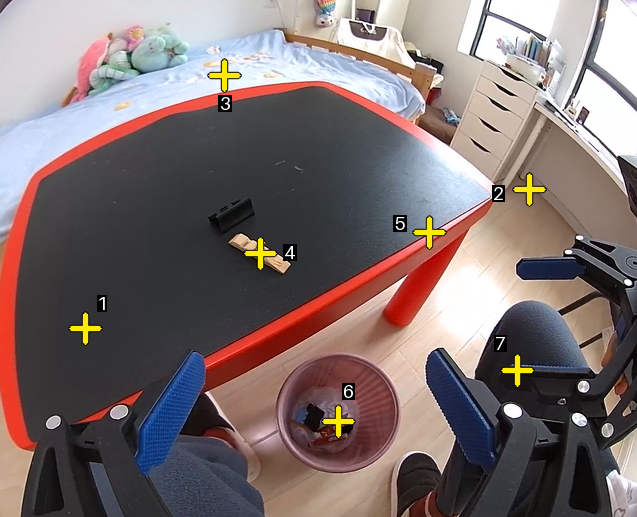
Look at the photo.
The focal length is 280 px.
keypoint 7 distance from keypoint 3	109 centimetres.
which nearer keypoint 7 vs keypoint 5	Keypoint 7.
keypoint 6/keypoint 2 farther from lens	Keypoint 2.
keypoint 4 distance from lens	23 centimetres.
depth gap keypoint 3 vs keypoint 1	63 centimetres.
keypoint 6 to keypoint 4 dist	48 centimetres.
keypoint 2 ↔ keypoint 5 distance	189 centimetres.
